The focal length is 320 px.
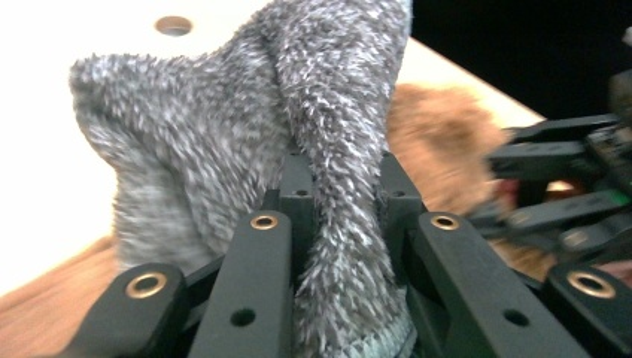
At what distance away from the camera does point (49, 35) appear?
32.5cm

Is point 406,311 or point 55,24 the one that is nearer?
point 406,311

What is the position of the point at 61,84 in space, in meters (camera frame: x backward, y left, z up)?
(-0.287, 0.228, 0.085)

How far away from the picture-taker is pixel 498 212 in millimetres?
164

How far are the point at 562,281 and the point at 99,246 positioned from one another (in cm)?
23.8

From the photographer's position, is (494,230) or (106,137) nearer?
(106,137)

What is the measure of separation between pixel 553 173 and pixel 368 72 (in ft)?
0.457

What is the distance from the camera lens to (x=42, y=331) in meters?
0.175

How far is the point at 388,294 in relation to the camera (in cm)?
7.9

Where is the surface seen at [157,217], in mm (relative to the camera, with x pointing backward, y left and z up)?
(-121, 60, -14)

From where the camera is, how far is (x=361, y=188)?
88 mm

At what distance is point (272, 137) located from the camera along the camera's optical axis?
11.7 cm

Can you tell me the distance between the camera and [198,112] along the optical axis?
0.131 m

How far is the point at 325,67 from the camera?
0.107 meters

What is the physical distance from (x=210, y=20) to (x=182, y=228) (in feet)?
1.148

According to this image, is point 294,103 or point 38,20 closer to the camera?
point 294,103

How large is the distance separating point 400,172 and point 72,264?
0.210 meters

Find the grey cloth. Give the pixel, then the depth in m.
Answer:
(328, 172), 0.091 m
